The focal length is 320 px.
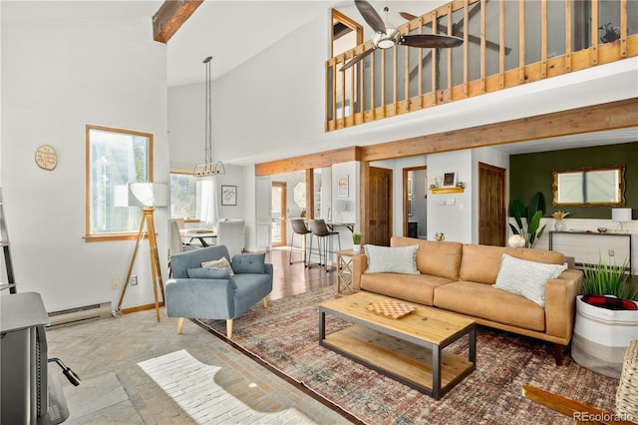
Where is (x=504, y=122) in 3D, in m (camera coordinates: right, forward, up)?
(2.41, 4.18, 1.17)

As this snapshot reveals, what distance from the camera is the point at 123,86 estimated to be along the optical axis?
3844 mm

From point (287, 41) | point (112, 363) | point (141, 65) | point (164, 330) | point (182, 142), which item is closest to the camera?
point (112, 363)

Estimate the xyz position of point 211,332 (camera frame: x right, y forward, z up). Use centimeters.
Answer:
(-108, 325, -121)

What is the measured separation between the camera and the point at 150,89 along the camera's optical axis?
404 centimetres

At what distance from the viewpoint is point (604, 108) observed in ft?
11.3

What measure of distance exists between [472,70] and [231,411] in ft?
17.6

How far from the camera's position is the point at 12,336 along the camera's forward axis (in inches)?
47.3

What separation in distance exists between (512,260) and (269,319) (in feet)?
8.37

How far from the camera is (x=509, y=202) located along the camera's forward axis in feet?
24.0

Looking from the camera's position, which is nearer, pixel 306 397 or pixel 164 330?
pixel 306 397

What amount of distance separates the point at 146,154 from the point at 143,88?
803 millimetres

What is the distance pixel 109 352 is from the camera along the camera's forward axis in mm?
2824

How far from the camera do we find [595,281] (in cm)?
282

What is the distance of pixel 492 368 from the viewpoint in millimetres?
2496

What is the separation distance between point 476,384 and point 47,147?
4505 millimetres

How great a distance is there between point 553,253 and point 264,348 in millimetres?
2828

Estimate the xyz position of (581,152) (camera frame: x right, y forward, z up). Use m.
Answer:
(5.26, 6.46, 1.21)

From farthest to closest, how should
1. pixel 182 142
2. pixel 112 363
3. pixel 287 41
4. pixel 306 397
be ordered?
pixel 182 142 → pixel 287 41 → pixel 112 363 → pixel 306 397

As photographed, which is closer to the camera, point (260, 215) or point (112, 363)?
point (112, 363)

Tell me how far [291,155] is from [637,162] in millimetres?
6513

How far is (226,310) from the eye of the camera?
10.0 feet

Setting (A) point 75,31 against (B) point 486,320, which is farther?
(A) point 75,31
